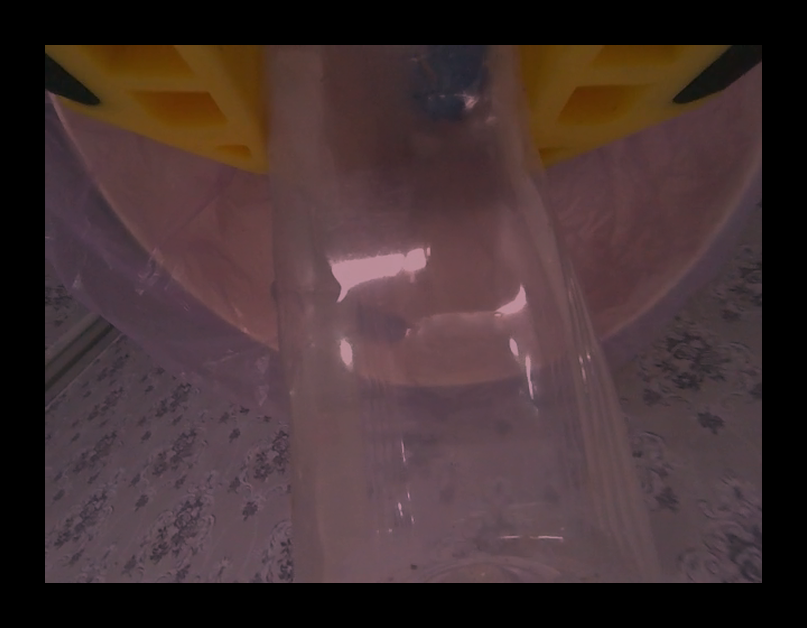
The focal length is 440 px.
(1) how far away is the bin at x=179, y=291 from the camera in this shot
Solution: That's 0.218 meters.
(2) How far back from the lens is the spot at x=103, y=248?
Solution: The spot at x=103, y=248 sits about 0.196 meters away.
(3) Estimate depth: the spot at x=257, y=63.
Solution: Approximately 0.065 meters.
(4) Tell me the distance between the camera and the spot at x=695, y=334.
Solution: Around 0.286 meters.
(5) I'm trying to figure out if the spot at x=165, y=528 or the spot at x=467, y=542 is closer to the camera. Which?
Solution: The spot at x=467, y=542, it seems.
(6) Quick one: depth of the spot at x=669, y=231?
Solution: Roughly 0.174 meters from the viewpoint.
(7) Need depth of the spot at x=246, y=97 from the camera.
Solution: I'd say 0.061 meters.
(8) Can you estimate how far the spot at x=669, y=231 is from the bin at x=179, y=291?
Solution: About 0.222 meters.
